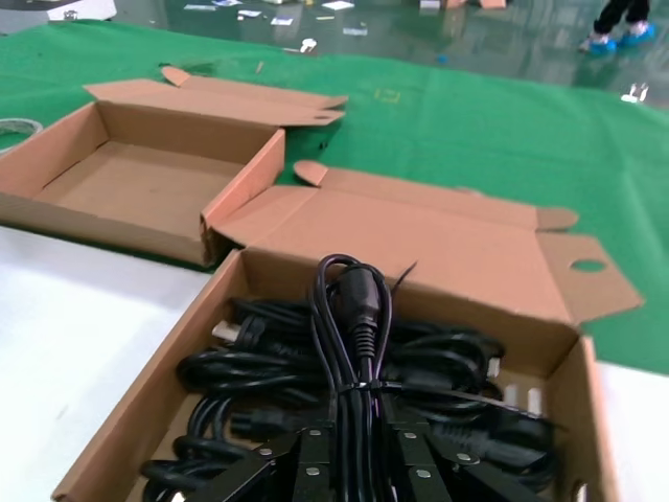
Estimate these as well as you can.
distance camera the spot at x=582, y=463
A rough figure will do.
21 centimeters

Could you check if the spot at x=249, y=31 is closer to the camera than 510 centimeters?
yep

Where along the depth axis is the spot at x=19, y=253, counting from the camera? A rough figure will do.
37 centimeters

Please report the distance between the lens and the spot at x=17, y=209. A rough figure will do.
37 centimeters

Is the spot at x=394, y=274 farther from the camera than the spot at x=123, y=16, or is it the other way around?
the spot at x=123, y=16

How far off is the spot at x=17, y=209 from the spot at x=145, y=107? A rough figure will do.
19 centimeters

Find the depth of the spot at x=145, y=107. A rough figure will do.
49 centimeters

